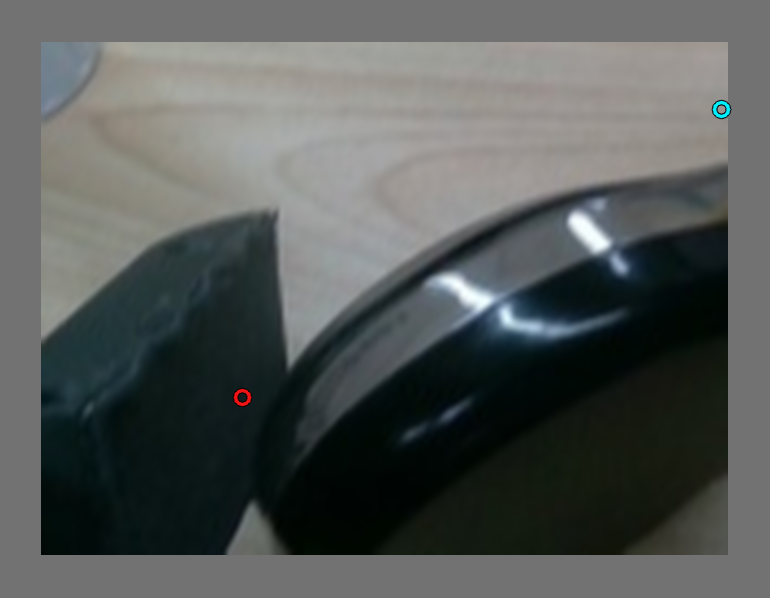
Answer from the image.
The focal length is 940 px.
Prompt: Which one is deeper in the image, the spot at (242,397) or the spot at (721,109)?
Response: the spot at (721,109)

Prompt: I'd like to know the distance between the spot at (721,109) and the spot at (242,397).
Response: about 8 cm

